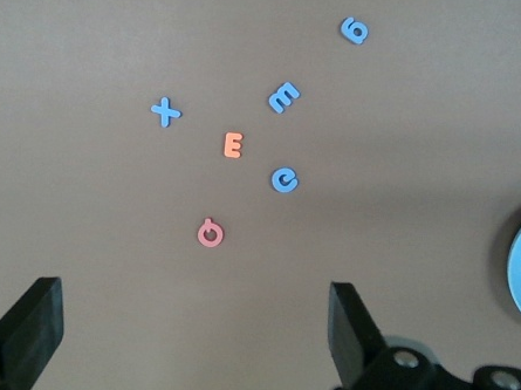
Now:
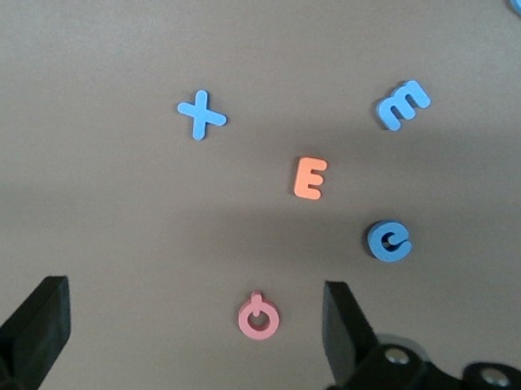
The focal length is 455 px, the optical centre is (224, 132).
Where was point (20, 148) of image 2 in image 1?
[59, 140]
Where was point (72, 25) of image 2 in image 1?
[85, 64]
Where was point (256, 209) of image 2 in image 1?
[203, 166]
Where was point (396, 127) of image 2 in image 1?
[280, 110]
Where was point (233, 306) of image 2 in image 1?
[193, 227]
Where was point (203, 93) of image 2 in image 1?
[165, 98]
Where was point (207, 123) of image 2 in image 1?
[169, 117]
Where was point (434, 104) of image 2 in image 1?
[302, 96]
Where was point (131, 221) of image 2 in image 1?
[128, 179]
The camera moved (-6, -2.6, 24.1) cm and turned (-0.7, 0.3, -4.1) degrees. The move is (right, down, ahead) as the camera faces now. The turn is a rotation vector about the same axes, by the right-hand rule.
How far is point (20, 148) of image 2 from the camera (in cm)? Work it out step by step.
In image 1: (59, 140)
Lens distortion: small
Corrected for the turn = (59, 140) rotated by (0.7, -0.3, 4.1) degrees = (56, 123)
Shift in x = 56 - 20 = 36 px
Pixels from centre = 56 - 224 = -168 px
Depth = (focal length * move right - pixels from centre * move ahead) / shift = (455 * (-6) - (-168) * 24.1) / 36 = (-2730 - (-4048.8)) / 36 = 1318.8 / 36 = 36.6 cm
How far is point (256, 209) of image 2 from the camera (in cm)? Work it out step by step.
In image 1: (203, 166)
Lens distortion: small
Corrected for the turn = (203, 166) rotated by (0.7, -0.3, 4.1) degrees = (198, 159)
Shift in x = 198 - 256 = -58 px
Pixels from centre = 198 - 224 = -26 px
Depth = (focal length * move right - pixels from centre * move ahead) / shift = (455 * (-6) - (-26) * 24.1) / (-58) = (-2730 - (-626.6)) / (-58) = -2103.4 / (-58) = 36.3 cm
